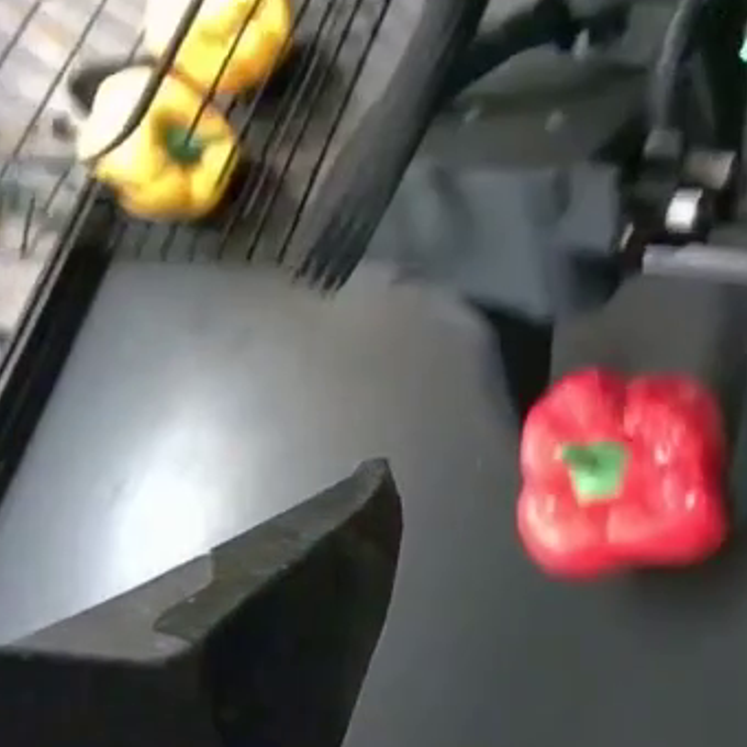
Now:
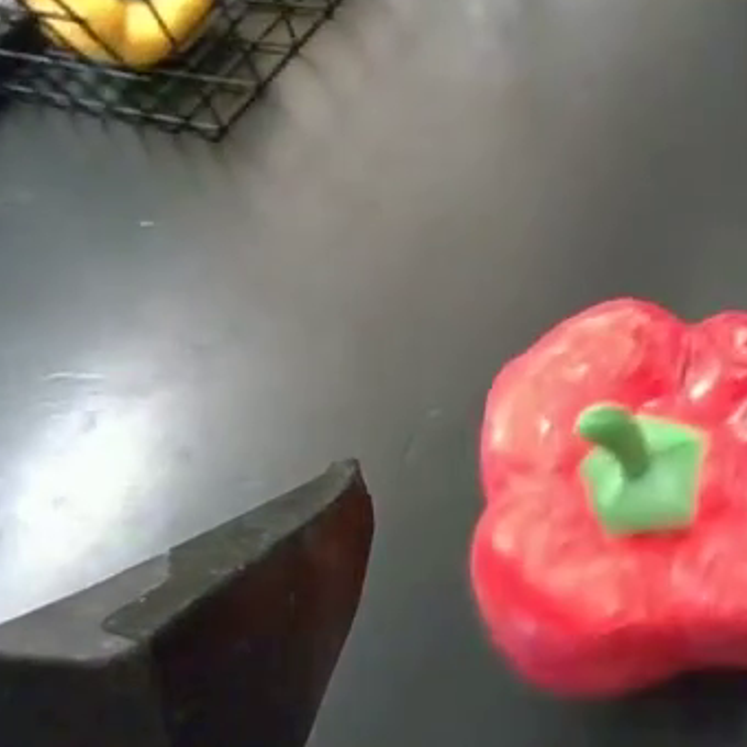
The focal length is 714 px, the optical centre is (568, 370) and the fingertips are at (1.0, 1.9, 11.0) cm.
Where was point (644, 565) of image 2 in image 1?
[598, 518]
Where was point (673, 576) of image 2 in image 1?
[613, 523]
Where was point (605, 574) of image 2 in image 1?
[579, 524]
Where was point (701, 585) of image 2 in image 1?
[627, 527]
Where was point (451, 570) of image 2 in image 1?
[502, 514]
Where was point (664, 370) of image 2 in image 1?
[611, 415]
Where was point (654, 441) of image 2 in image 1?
[605, 448]
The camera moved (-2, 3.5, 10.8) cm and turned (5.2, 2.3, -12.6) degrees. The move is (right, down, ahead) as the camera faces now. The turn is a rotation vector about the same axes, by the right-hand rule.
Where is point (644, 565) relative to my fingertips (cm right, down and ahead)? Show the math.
Same point in image 1: (598, 518)
Lens distortion: small
Without the rotation = (598, 518) rotated by (-5.2, -2.3, 12.6) degrees = (529, 586)
Disparity in x = 529 − 644 = -115 px
Pixels from centre = 529 − 568 = -39 px
Depth = (focal length × move right − pixels from centre × move ahead) ÷ disparity = (714 × (-2) − (-39) × 10.8) ÷ (-115) = (-1428 − (-421.2)) ÷ (-115) = -1006.8 ÷ (-115) = 8.8 cm
Right of the camera = (x − centre x) × depth ÷ focal length = (644 − 568) × 8.8 ÷ 714 = 0.9 cm
Down from the camera = (y − centre y) × depth ÷ focal length = (565 − 370) × 8.8 ÷ 714 = 2.4 cm
Offset = (right, down, depth) − fingertips = (0.9, 2.4, 8.8) − (1.0, 1.9, 11.0) = (-0.1, 0.5, -2.2) cm
Between the fingers? yes
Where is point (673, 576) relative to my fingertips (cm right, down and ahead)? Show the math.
Same point in image 1: (613, 523)
Lens distortion: small
Without the rotation = (613, 523) rotated by (-5.2, -2.3, 12.6) degrees = (543, 595)
Disparity in x = 543 − 673 = -130 px
Pixels from centre = 543 − 568 = -25 px
Depth = (focal length × move right − pixels from centre × move ahead) ÷ disparity = (714 × (-2) − (-25) × 10.8) ÷ (-130) = (-1428 − (-270)) ÷ (-130) = -1158 ÷ (-130) = 8.9 cm
Right of the camera = (x − centre x) × depth ÷ focal length = (673 − 568) × 8.9 ÷ 714 = 1.3 cm
Down from the camera = (y − centre y) × depth ÷ focal length = (576 − 370) × 8.9 ÷ 714 = 2.6 cm
Offset = (right, down, depth) − fingertips = (1.3, 2.6, 8.9) − (1.0, 1.9, 11.0) = (0.3, 0.7, -2.1) cm
Between the fingers? yes
